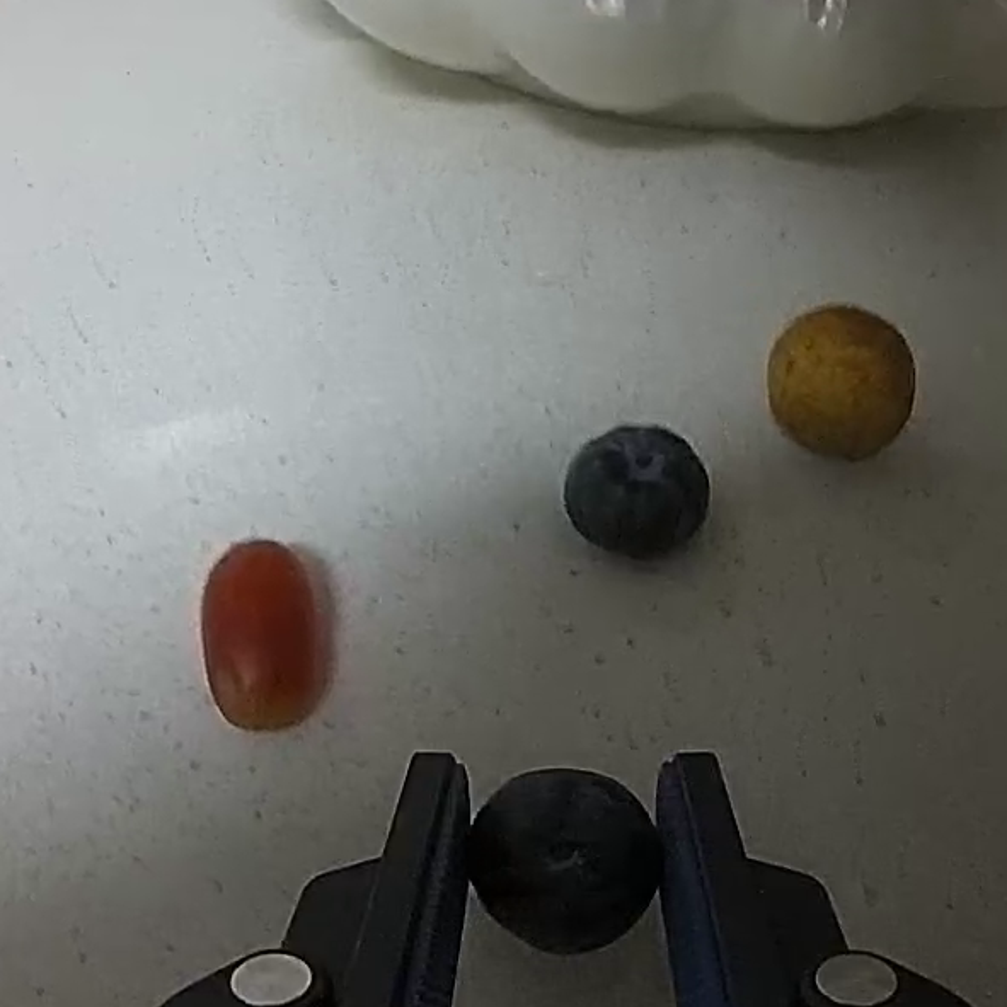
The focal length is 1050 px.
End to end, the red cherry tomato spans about 2.9 cm.
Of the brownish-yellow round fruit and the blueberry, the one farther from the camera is the brownish-yellow round fruit.
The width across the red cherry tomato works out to 2.0 cm.
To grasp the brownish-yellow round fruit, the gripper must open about 2.6 cm.
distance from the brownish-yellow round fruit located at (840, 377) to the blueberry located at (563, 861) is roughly 9.3 cm
